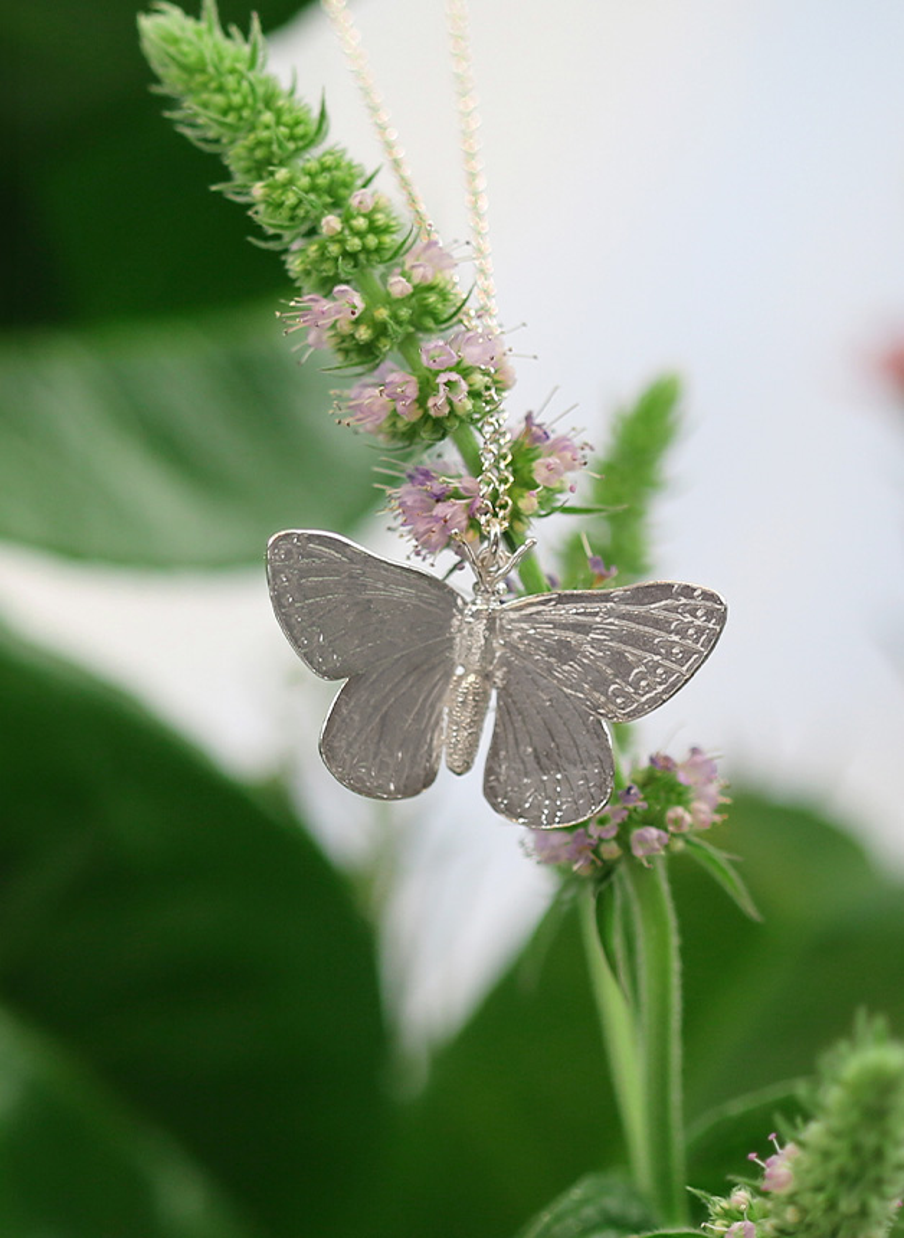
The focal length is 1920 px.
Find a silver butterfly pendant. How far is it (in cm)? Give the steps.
Position in the image: (471, 660)
Opposite edges: (290, 642), (670, 694)
Apparent size = √((670 − 290)² + (694 − 642)²) = 384 px
Physical size ≈ 2.5 cm
Depth = focal length × physical size ÷ apparent size = 1920 × 2.5 ÷ 384 = 12.5 cm
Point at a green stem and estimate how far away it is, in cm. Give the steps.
Position in the image: (660, 1032)
Opposite edges: (654, 860), (671, 1222)
Apparent size = √((671 − 654)² + (1222 − 860)²) = 362 px
Physical size ≈ 2.4 cm
Depth = focal length × physical size ÷ apparent size = 1920 × 2.4 ÷ 362 = 12.7 cm
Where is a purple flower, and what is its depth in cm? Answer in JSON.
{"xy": [431, 510], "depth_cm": 12.2}
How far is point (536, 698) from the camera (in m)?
0.126
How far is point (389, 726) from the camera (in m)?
0.129
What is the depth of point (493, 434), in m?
0.122
